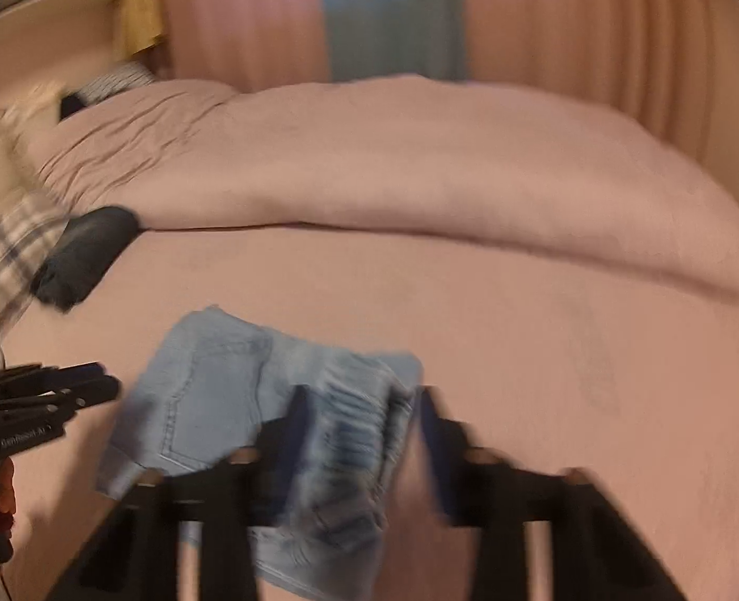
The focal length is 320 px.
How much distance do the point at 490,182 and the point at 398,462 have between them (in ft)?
0.96

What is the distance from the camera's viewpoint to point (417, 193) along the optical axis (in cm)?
33.0

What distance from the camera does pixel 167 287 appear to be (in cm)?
38.1

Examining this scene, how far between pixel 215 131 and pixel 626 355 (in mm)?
978

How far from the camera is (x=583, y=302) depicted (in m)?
0.29

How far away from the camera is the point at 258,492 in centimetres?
7.2

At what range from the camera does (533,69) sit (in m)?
0.70

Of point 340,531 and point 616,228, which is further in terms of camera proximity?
point 616,228

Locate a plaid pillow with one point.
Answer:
[13,243]

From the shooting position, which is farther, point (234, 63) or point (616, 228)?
point (234, 63)

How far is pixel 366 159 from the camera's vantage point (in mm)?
398

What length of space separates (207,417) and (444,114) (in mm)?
645

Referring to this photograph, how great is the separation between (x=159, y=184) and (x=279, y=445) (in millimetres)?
577

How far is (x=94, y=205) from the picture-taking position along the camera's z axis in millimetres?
532

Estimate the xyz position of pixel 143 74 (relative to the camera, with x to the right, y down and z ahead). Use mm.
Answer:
(-994, -1026, 926)

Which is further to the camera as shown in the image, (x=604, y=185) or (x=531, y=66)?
(x=531, y=66)

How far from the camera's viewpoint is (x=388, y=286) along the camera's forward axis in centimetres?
33.5

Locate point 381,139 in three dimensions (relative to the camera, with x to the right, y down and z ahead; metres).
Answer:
(0.019, -0.255, 0.476)
